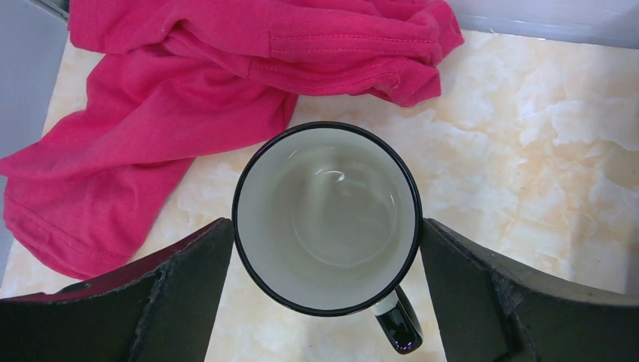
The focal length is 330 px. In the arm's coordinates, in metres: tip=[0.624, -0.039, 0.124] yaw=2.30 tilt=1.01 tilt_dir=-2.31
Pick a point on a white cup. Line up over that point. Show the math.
White cup: at (327, 207)
Spot straight below the gripper: (330, 223)
Error right in the picture ~ -0.002 m
Error up in the picture ~ 0.008 m
Picture right, in the arm's axes = (cos(yaw), sin(yaw)) = (cos(2.30), sin(2.30)) = (-0.666, 0.746)
Picture up, in the arm's axes = (-sin(yaw), cos(yaw)) = (-0.746, -0.666)
Move = error right * picture right + error up * picture up = -0.002 * (-0.666, 0.746) + 0.008 * (-0.746, -0.666) = (-0.005, -0.007) m
Goal = tip + move = (0.624, -0.039) + (-0.005, -0.007) = (0.619, -0.046) m
Distance to move = sqrt((-0.005)**2 + (-0.007)**2) = 0.009 m
Lined up before moving (within 0.02 m)? 0.009 < 0.02, so yes
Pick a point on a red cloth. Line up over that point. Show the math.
Red cloth: at (205, 71)
Spot straight below the gripper: (330, 223)
Error right in the picture ~ -0.099 m
Error up in the picture ~ 0.110 m
Picture right, in the arm's axes = (cos(yaw), sin(yaw)) = (cos(2.30), sin(2.30)) = (-0.666, 0.746)
Picture up, in the arm's axes = (-sin(yaw), cos(yaw)) = (-0.746, -0.666)
Move = error right * picture right + error up * picture up = -0.099 * (-0.666, 0.746) + 0.110 * (-0.746, -0.666) = (-0.016, -0.147) m
Goal = tip + move = (0.624, -0.039) + (-0.016, -0.147) = (0.608, -0.186) m
Distance to move = sqrt((-0.016)**2 + (-0.147)**2) = 0.148 m
Lined up before moving (within 0.02 m)? 0.148 >= 0.02, so no
